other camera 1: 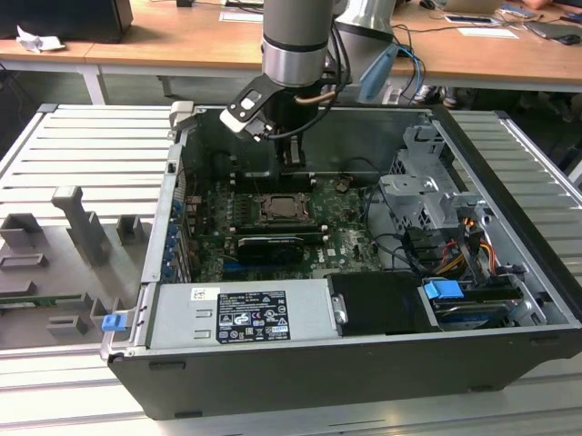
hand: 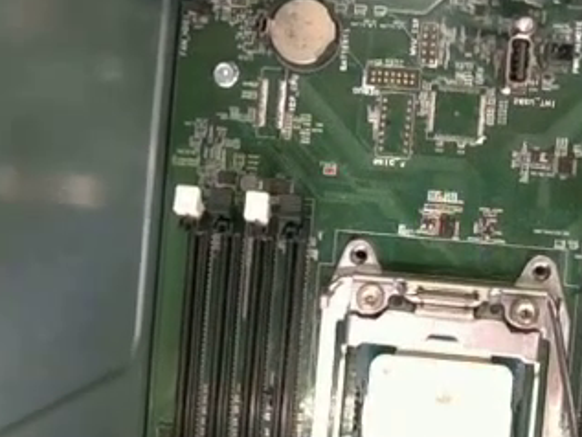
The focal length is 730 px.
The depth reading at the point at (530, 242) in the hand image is 8.5 inches.
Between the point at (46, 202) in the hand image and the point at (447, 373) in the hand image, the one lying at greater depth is the point at (447, 373) in the hand image.
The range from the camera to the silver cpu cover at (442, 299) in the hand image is 8.4 inches.
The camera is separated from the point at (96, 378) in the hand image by 8.2 inches.
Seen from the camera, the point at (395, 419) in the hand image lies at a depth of 8.5 inches.
